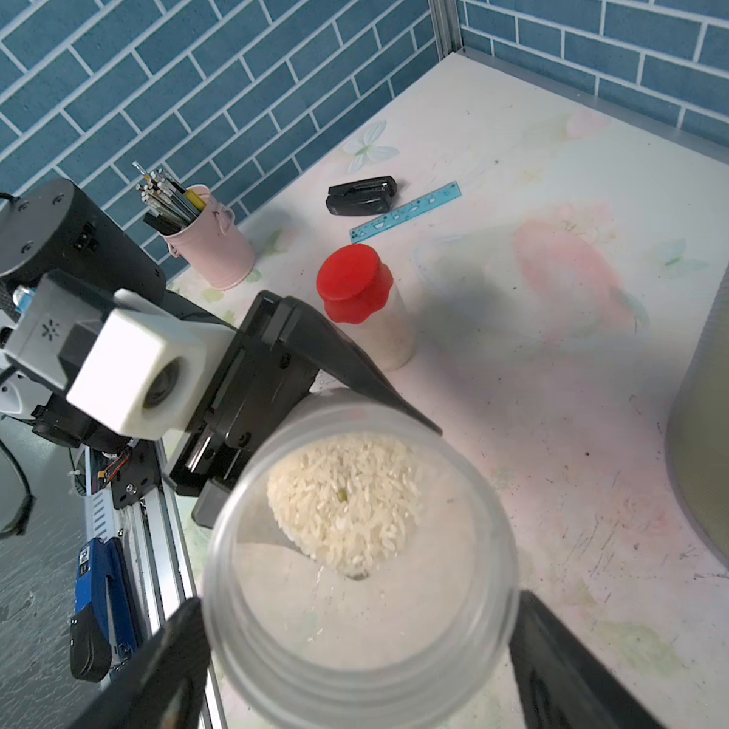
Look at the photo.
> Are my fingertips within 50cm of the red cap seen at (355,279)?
yes
